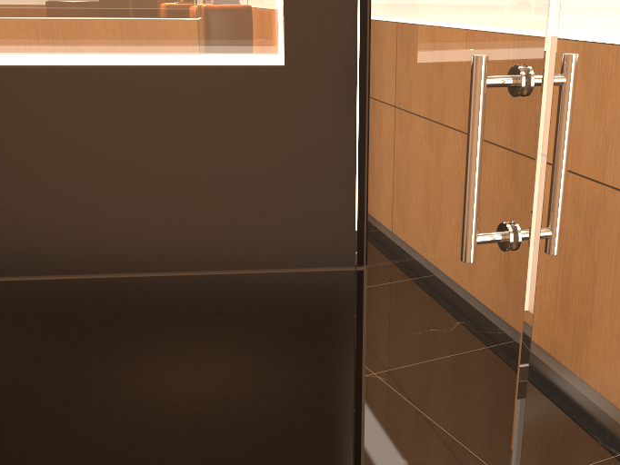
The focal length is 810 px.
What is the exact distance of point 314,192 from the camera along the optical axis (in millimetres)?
2049

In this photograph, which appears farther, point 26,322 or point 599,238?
point 599,238

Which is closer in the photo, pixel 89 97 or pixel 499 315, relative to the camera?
pixel 499 315

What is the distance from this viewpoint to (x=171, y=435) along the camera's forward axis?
2.21 m

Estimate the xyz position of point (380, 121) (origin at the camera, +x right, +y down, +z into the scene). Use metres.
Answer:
(0.16, -0.25, 1.83)

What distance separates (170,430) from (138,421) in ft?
0.29

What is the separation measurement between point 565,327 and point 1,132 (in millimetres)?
2386

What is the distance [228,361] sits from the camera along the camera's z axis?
2163 mm

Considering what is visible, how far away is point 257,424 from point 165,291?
0.46 m

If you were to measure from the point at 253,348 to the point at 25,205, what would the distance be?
0.67 metres

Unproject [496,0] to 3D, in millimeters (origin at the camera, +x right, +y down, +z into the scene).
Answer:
(290, -360, 1255)

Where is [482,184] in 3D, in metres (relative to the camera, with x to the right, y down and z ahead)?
(0.29, -0.08, 1.35)

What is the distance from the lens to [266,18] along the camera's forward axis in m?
1.93

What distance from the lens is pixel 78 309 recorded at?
2.10m

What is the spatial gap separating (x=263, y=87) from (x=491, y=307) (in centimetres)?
89

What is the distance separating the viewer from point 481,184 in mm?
1352

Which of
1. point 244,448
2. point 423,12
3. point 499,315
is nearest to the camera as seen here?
point 499,315

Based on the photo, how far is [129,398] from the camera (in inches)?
85.6

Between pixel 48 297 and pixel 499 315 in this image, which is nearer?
pixel 499 315

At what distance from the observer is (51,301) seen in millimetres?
2083

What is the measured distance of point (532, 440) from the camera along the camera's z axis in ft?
9.88

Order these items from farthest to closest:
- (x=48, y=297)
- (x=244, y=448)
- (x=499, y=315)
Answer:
(x=244, y=448) → (x=48, y=297) → (x=499, y=315)

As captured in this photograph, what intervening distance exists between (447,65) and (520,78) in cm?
28
